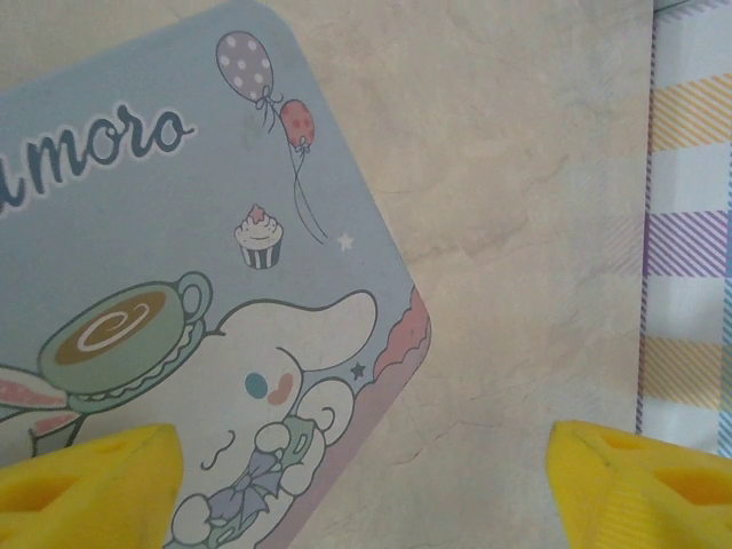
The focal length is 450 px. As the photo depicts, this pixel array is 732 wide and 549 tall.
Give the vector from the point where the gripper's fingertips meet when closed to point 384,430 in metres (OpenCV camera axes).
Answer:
(0.014, 0.055, 0.169)

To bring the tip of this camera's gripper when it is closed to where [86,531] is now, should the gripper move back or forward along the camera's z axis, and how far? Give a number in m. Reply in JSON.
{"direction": "back", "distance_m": 0.030}

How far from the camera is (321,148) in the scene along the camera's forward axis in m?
0.130

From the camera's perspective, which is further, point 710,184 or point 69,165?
point 710,184

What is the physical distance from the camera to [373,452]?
257 mm

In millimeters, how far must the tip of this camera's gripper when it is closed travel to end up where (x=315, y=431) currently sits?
43

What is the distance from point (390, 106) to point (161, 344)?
20.1cm

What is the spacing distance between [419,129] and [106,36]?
0.559 feet

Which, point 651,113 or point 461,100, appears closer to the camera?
point 461,100

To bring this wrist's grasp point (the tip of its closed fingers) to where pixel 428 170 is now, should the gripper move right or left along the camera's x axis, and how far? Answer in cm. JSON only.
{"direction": "right", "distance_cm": 4.2}

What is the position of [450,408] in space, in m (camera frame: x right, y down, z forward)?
(0.062, 0.090, 0.305)

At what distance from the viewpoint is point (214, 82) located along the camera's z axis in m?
0.107

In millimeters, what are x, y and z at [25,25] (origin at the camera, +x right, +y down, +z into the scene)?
(-107, -80, 142)

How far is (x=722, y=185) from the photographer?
581 mm

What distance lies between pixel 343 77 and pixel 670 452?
214 mm

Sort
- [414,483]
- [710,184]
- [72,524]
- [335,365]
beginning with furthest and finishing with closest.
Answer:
[710,184] > [414,483] > [335,365] > [72,524]

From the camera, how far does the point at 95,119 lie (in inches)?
3.55

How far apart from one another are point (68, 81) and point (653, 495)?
0.401ft

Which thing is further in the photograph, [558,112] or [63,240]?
[558,112]

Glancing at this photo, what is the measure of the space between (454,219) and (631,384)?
1.402 feet

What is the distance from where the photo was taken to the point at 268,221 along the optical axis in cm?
11.9

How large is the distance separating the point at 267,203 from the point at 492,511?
0.333 meters

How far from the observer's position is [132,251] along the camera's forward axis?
9.6cm

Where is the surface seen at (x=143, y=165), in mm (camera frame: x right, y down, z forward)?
(-47, -24, 97)

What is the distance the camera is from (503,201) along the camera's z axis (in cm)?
34.1

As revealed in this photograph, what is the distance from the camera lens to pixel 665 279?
62.9cm

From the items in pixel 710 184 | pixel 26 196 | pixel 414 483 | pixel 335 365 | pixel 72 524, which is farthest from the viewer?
pixel 710 184
